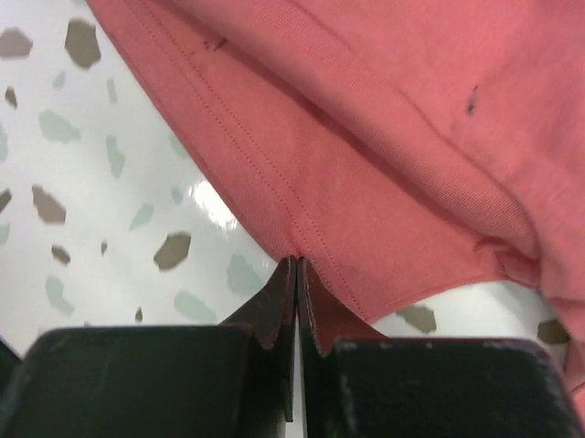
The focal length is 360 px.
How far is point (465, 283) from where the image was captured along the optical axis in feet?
0.478

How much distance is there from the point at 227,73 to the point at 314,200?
0.211 feet

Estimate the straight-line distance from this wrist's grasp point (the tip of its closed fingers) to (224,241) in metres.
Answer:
0.034

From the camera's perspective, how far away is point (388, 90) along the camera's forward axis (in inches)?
5.15

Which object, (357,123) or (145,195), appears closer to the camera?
(357,123)

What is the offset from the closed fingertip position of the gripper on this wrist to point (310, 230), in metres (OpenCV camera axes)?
(0.006, -0.016, 0.000)

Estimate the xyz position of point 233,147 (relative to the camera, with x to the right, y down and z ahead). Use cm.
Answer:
(-2.8, -3.2, 14.9)

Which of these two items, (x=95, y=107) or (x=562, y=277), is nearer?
(x=562, y=277)

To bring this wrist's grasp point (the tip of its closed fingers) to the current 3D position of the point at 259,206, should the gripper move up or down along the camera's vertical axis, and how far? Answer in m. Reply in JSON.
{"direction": "up", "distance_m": 0.025}

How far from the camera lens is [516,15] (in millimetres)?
135

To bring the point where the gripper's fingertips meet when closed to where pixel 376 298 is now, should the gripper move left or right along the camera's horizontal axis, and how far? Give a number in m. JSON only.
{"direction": "right", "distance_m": 0.033}

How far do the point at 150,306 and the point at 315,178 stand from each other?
0.306 feet

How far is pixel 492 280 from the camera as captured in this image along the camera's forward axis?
146 mm

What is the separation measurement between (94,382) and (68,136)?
0.531 feet

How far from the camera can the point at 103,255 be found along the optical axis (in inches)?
6.32

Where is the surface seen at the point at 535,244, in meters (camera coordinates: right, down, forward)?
(0.087, 0.007, 0.132)

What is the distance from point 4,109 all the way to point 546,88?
0.228 meters

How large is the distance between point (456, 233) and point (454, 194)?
2.2 cm

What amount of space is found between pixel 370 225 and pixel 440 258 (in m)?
0.031

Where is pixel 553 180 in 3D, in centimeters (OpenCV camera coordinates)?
(9.4, -1.6, 13.1)

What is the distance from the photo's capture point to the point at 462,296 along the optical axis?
150mm

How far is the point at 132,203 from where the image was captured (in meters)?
0.158

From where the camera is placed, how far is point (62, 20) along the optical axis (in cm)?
15.4

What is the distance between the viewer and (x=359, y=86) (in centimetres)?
13.0
